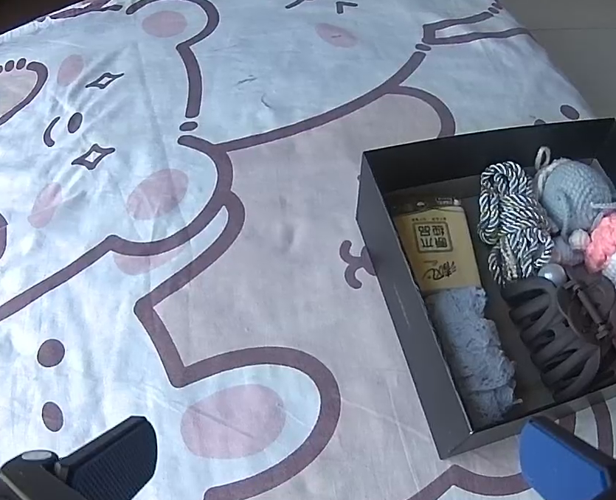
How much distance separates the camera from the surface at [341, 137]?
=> Approximately 41.7 centimeters.
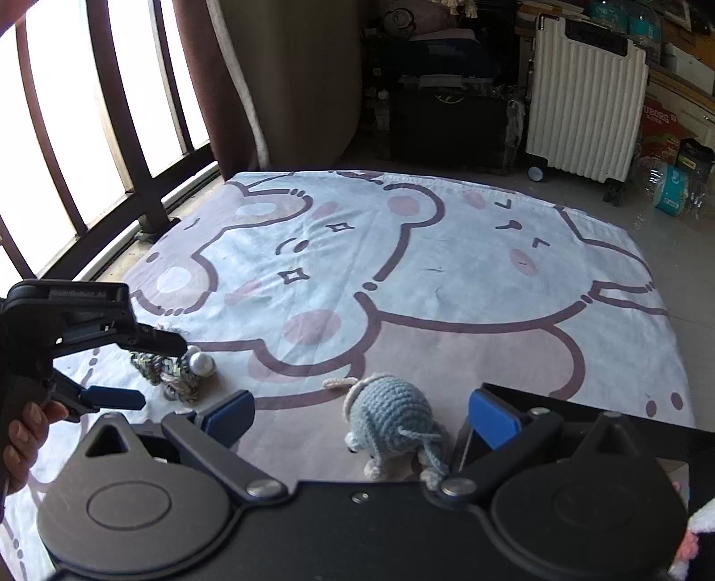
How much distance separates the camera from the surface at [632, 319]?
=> Approximately 26.3 centimeters.
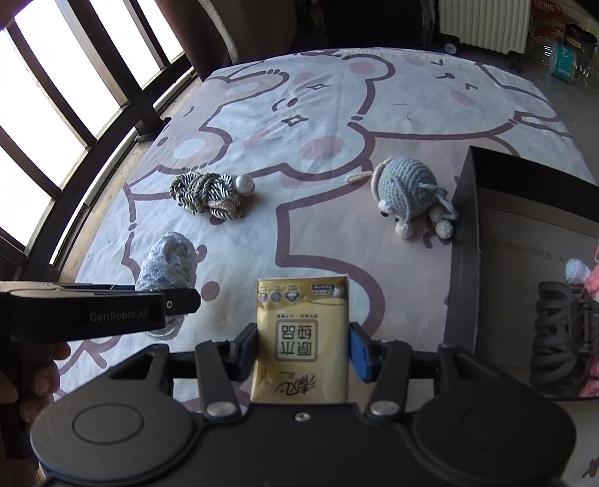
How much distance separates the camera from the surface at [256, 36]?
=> Approximately 54.7 centimeters.
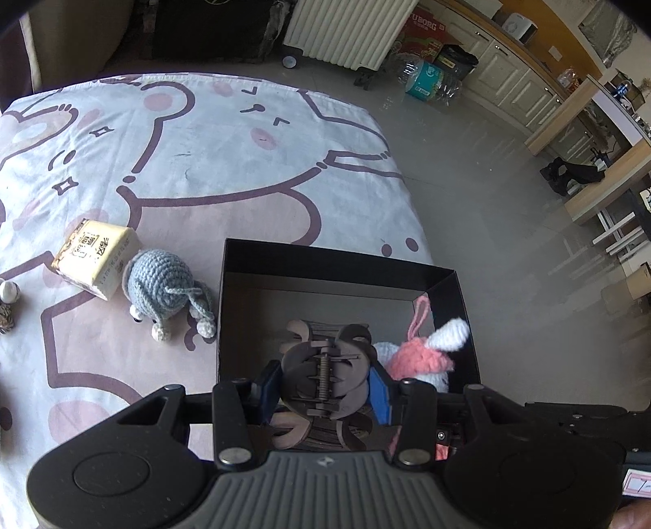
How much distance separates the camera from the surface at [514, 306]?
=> Approximately 65.4 centimeters.
